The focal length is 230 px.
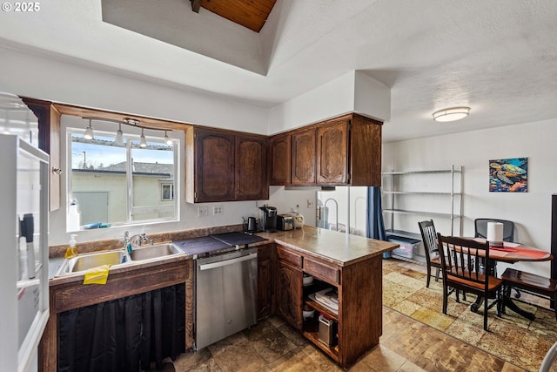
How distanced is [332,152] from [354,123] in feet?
1.10

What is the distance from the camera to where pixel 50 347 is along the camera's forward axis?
1.53 metres

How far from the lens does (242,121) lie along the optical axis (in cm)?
274

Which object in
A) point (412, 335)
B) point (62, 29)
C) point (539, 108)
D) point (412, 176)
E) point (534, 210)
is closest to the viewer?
point (62, 29)

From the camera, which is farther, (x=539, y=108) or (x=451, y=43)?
(x=539, y=108)

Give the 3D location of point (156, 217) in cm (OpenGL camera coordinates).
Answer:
(-142, -36, -267)

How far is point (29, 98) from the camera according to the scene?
5.43ft

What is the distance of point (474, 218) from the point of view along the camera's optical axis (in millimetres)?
3859

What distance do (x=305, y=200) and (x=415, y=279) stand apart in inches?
83.1

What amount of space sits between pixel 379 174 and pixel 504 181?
8.85 feet

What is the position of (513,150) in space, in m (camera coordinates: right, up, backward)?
(3.57, 0.54, -3.51)

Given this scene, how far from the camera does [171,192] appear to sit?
2.70m

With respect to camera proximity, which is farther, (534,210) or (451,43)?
(534,210)

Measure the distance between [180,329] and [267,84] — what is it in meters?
2.35

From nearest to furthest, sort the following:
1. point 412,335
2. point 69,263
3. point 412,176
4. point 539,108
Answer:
point 69,263
point 412,335
point 539,108
point 412,176

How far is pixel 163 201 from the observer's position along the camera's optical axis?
272 centimetres

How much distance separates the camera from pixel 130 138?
7.99 feet

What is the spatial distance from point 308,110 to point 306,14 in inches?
39.4

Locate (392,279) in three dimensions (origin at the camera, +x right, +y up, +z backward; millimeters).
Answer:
(1784, -1463, -3619)

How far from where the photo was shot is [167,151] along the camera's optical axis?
2.67 meters

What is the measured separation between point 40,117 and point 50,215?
819 millimetres

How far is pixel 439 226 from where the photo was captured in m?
4.24

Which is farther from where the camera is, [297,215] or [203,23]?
[297,215]
